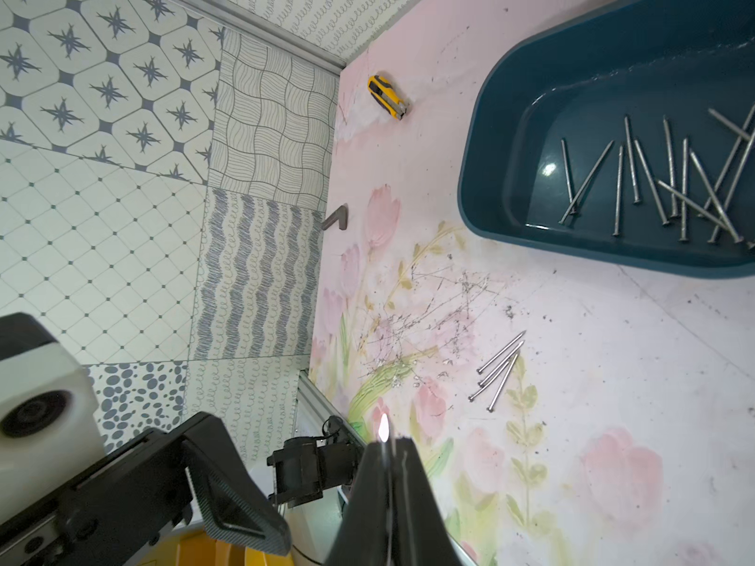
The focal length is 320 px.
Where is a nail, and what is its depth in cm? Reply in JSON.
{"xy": [644, 163], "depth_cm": 25.0}
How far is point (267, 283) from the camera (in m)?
0.763
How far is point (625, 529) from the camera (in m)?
0.249
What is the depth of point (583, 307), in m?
0.285
